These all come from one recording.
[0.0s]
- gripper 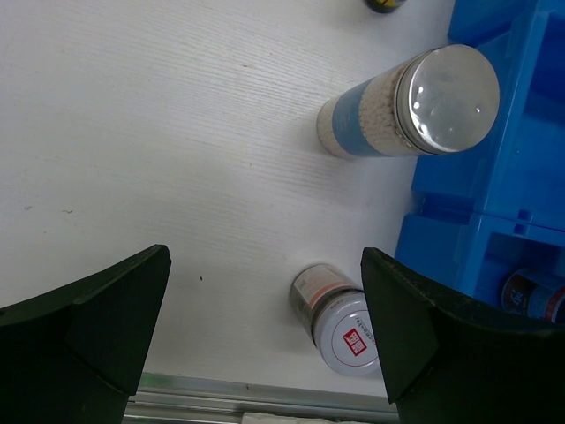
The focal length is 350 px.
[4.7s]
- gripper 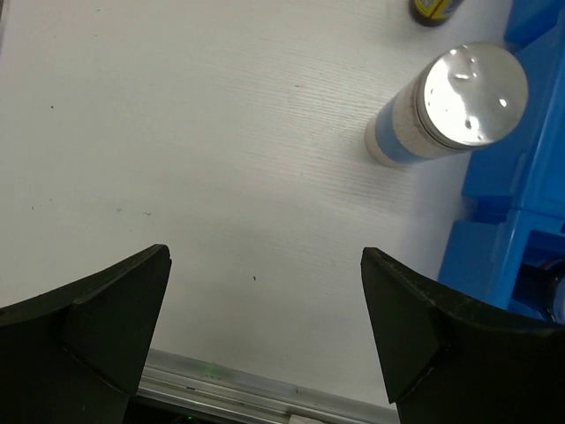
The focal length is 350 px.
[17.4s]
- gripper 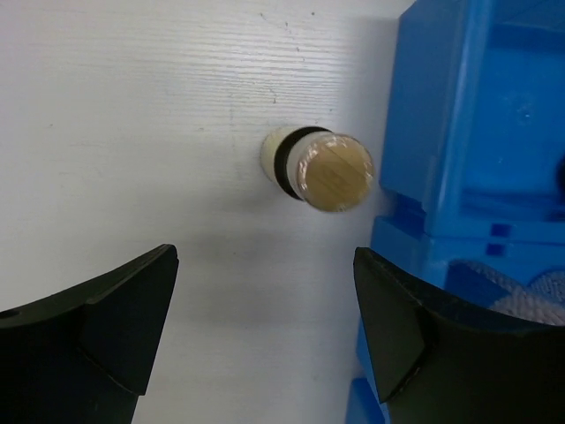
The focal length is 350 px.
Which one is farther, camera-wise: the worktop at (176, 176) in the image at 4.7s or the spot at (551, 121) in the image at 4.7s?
the worktop at (176, 176) in the image at 4.7s
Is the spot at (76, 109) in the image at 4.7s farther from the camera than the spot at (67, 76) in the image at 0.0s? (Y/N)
Y
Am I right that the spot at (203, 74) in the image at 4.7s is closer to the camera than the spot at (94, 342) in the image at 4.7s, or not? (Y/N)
N
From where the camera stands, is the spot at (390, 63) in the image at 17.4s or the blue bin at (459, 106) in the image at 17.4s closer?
the blue bin at (459, 106) in the image at 17.4s
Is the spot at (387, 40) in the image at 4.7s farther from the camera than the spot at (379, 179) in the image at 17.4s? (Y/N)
Y
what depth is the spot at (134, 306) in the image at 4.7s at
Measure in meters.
0.116m
